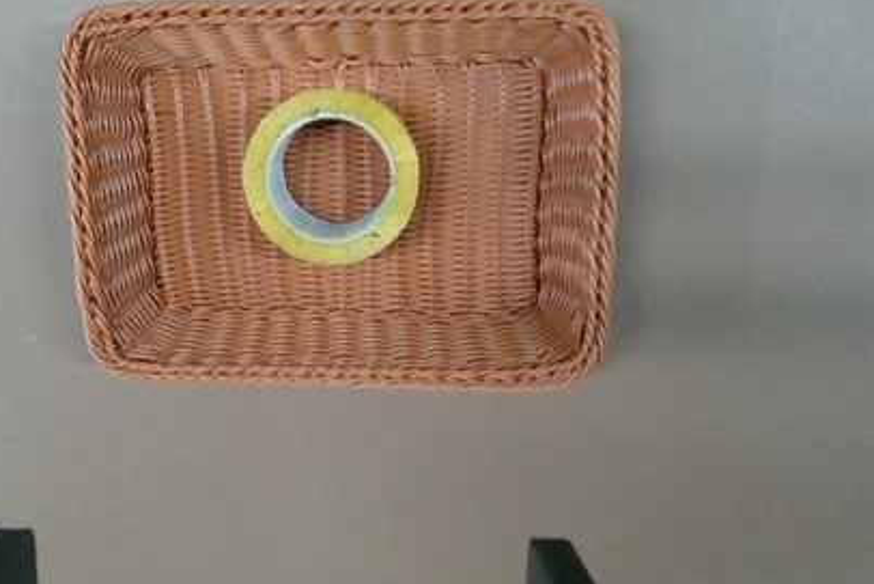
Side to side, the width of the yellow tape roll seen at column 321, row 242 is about 11.1 cm.
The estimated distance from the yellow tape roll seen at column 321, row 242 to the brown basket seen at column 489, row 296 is 13.0 cm.
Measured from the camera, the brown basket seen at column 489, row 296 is 58.8 cm away.
